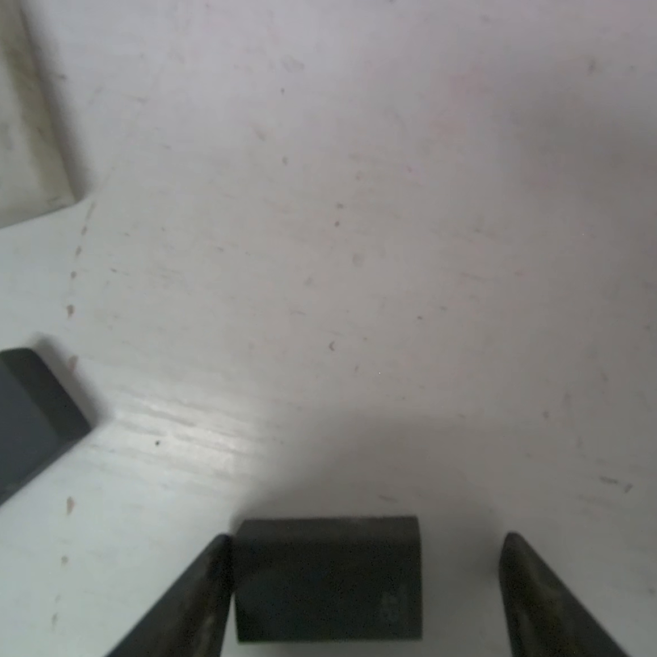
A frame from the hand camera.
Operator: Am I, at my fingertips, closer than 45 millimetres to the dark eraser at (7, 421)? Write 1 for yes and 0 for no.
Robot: 0
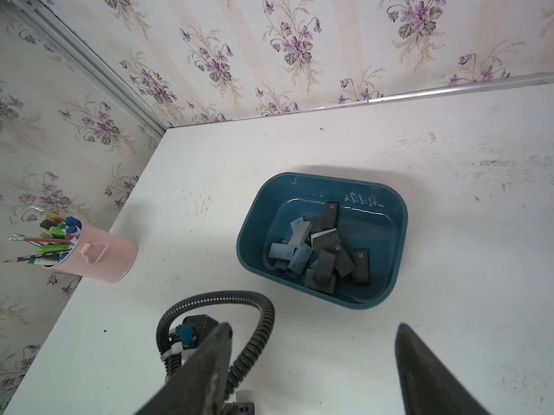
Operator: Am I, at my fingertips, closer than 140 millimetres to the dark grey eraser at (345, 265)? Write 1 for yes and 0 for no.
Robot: 0
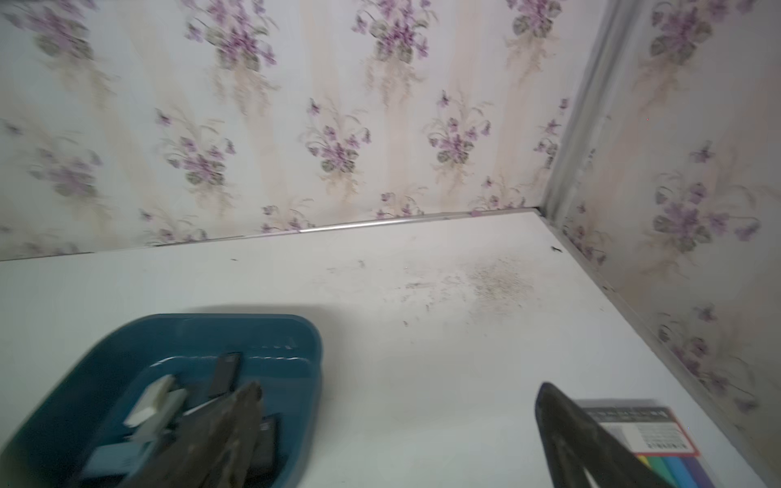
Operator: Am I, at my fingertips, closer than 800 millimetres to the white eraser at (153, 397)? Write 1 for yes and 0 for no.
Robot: 1
